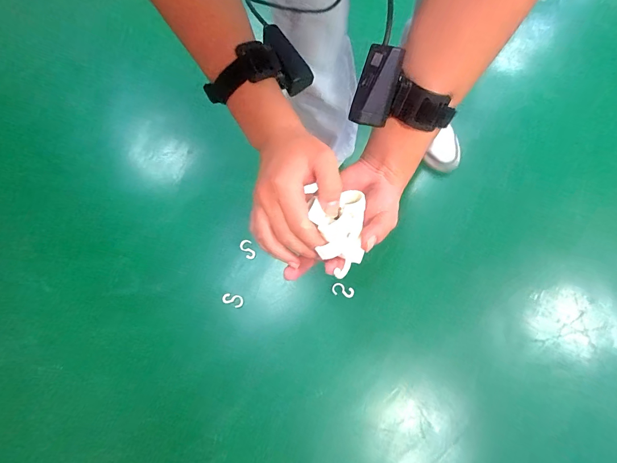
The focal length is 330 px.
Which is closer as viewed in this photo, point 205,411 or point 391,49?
point 391,49

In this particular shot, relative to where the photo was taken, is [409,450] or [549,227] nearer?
[409,450]

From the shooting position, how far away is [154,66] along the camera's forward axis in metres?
1.107

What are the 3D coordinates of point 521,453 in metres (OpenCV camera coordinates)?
(0.520, 0.543, 0.811)

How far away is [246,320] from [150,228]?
1.504 ft

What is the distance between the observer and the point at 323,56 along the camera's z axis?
0.561m

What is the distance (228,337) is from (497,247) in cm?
78.5

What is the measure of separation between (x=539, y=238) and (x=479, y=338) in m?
0.325

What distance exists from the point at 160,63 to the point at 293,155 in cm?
107.1

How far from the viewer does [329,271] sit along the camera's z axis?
30.9cm

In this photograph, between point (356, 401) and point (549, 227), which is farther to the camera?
point (549, 227)

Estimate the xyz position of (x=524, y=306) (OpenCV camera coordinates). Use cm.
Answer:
(57.5, 19.9, 88.3)

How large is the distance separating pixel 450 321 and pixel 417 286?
12.5 centimetres

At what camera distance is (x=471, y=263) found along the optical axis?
0.925 meters

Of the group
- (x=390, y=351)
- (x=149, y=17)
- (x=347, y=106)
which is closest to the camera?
(x=347, y=106)

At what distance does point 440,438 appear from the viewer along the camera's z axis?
813 millimetres

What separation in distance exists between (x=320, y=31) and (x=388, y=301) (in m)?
0.659

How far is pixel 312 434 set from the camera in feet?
2.645

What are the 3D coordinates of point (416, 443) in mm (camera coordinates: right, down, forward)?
(264, 518, 810)

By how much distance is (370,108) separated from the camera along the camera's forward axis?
311 mm

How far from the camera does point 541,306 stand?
0.870 meters

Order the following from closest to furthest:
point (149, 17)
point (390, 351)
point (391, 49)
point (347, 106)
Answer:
point (391, 49)
point (347, 106)
point (390, 351)
point (149, 17)

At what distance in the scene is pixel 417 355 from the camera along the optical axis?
0.865 meters
